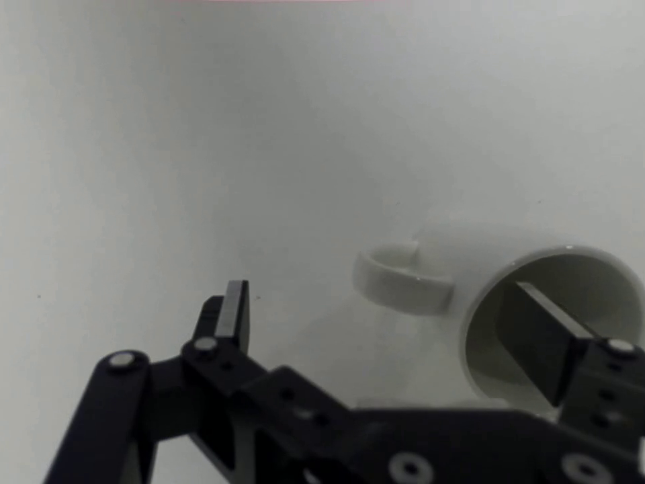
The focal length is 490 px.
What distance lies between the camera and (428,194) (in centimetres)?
27.8

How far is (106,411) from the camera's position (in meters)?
0.090

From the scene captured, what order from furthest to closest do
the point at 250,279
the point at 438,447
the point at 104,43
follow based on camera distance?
the point at 250,279 → the point at 104,43 → the point at 438,447

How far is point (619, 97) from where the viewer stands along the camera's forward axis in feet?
0.900

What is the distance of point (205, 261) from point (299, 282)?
0.055 m

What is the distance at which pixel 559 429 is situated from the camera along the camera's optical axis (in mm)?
84

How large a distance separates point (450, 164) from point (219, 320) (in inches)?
7.24

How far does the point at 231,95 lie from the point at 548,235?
193 mm

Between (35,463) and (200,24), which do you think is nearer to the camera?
(200,24)

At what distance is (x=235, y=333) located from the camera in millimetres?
125

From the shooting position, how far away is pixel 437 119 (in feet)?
0.874

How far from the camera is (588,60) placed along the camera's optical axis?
10.50 inches

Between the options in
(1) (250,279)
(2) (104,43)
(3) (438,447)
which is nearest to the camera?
(3) (438,447)

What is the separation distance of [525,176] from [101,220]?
0.771ft

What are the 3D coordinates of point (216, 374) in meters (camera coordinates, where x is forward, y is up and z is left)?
(0.104, -0.028, 0.023)

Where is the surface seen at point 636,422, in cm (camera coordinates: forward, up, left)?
(9.0, -3.2, -5.5)

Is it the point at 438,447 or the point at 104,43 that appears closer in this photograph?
the point at 438,447

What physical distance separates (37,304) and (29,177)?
0.073 metres

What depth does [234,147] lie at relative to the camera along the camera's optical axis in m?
0.259

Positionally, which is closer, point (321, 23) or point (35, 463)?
point (321, 23)

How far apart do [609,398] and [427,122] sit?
193 millimetres

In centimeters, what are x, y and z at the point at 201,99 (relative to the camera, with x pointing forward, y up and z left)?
(25.1, 7.4, 6.3)

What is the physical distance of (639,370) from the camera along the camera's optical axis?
0.382ft
